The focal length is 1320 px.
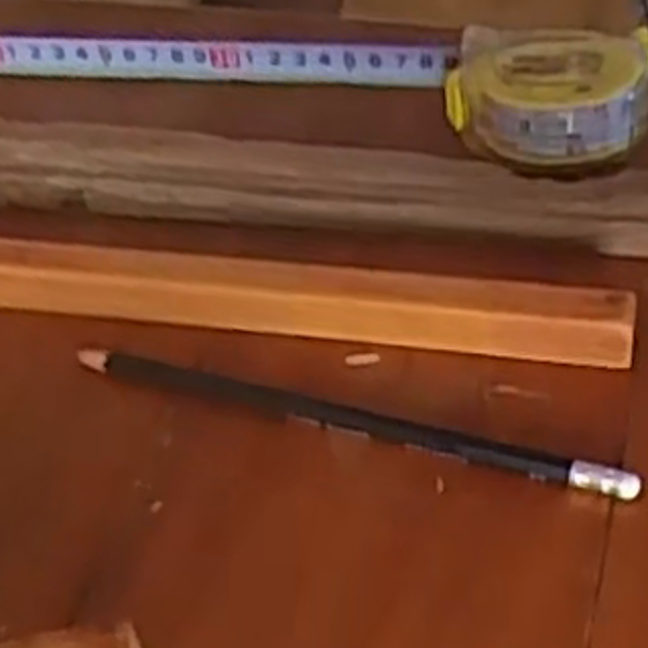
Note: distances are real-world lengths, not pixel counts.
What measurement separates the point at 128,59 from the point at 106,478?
0.731ft

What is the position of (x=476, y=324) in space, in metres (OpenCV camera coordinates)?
(0.046, 0.000, 0.402)

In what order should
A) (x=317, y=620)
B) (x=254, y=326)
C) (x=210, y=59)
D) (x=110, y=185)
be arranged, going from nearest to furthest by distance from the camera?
(x=317, y=620) → (x=254, y=326) → (x=110, y=185) → (x=210, y=59)

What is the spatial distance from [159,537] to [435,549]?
0.077 m

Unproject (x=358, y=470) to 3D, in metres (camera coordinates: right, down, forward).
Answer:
(0.010, 0.042, 0.377)

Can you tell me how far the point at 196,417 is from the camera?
39.6 cm

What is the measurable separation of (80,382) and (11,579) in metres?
0.076

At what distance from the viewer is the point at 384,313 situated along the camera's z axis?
16.07 inches

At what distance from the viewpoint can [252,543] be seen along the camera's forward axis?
36.0cm

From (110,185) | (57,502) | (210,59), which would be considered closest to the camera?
(57,502)

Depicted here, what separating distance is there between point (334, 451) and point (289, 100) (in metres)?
0.202

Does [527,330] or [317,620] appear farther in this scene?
[527,330]

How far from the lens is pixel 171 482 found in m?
0.379

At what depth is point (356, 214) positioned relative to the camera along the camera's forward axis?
0.456m

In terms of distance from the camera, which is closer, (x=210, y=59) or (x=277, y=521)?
(x=277, y=521)

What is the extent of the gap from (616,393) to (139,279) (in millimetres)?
155

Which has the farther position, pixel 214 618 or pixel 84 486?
pixel 84 486

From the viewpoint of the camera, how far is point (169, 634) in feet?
1.115

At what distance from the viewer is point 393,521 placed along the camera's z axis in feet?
1.182

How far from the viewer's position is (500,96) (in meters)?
0.464

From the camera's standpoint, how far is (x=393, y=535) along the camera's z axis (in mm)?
357

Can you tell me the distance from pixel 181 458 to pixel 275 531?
41 millimetres

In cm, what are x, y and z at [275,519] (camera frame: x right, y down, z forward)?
(-1.4, 5.4, 36.5)
